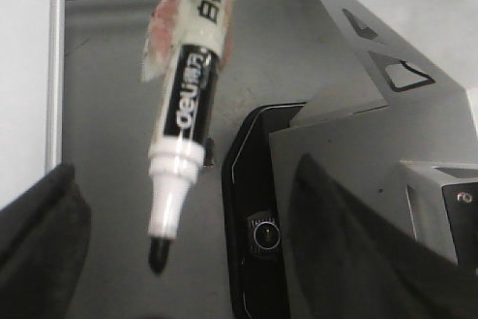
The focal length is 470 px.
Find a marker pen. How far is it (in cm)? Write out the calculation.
Location: (176, 153)
Edge pixels: (162, 106), (210, 115)
Apparent size = sqrt((210 - 162)^2 + (115 - 106)^2) = 49 px
Actual size ≈ 1.3 cm
Depth = focal length * actual size / apparent size = 470 * 1.3 / 49 = 12.5 cm
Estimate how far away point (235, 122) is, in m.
1.16
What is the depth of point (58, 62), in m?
0.47
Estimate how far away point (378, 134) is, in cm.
60.2
